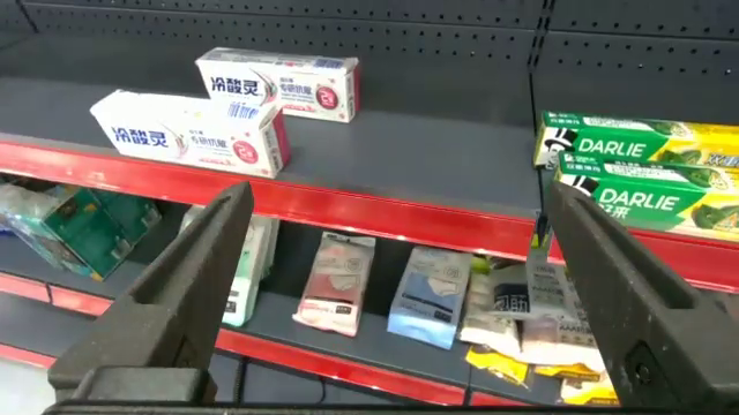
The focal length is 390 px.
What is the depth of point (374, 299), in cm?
75.7
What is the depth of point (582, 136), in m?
0.348
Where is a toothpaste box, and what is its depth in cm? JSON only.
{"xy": [306, 82], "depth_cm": 43.6}
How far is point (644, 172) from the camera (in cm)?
29.8
